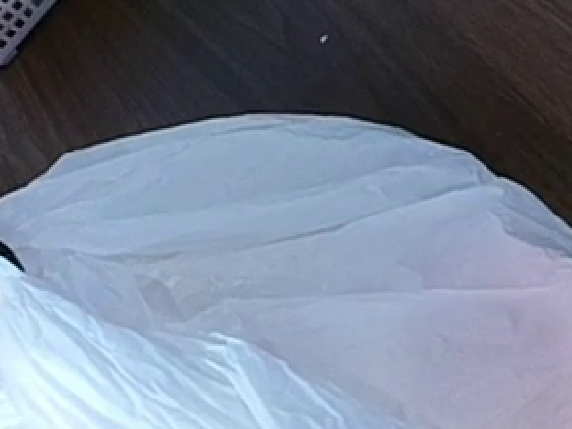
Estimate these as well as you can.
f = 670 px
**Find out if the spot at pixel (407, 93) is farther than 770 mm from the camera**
Nope.

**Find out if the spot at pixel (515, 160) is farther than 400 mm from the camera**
Nope.

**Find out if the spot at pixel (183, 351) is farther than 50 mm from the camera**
Yep.

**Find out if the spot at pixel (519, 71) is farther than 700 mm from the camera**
Nope.

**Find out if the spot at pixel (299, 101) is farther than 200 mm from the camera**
Yep.

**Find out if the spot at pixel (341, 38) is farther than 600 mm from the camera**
Nope.

